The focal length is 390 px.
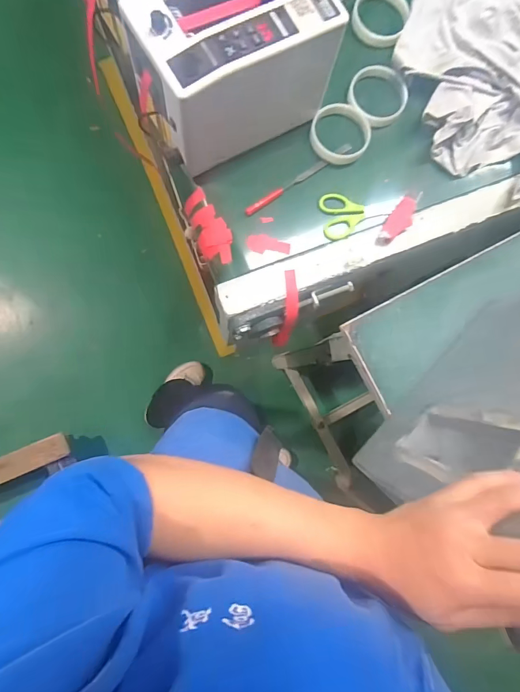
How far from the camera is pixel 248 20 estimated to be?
0.399 metres

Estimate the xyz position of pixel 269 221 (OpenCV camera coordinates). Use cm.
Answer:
(1.3, -17.0, 52.8)

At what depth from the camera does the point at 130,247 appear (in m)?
1.571

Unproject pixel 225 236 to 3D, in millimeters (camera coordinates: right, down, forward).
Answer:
(-46, -147, 522)

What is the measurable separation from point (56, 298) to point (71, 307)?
0.068 metres

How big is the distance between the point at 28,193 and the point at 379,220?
141.0 cm

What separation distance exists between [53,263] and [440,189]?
146.5 centimetres

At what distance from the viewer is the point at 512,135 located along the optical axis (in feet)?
1.817

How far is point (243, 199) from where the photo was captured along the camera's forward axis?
518 millimetres

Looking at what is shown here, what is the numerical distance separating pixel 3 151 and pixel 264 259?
1.360m

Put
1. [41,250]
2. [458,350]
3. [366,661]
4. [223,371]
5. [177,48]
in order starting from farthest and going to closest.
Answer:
1. [41,250]
2. [223,371]
3. [458,350]
4. [177,48]
5. [366,661]

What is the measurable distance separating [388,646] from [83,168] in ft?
5.375

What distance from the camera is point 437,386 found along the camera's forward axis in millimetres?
501

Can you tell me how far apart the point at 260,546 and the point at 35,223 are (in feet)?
5.285

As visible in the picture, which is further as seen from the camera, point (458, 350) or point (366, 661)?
point (458, 350)

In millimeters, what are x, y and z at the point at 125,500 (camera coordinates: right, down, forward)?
(-85, 97, 244)

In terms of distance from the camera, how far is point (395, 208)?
540mm

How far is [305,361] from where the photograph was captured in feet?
3.973

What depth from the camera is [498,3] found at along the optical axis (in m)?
0.537

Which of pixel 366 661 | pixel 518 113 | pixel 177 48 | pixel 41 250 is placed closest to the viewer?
pixel 366 661

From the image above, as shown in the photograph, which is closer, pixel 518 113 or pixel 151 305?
pixel 518 113

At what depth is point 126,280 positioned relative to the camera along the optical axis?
1609 millimetres

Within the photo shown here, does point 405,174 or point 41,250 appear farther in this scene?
point 41,250
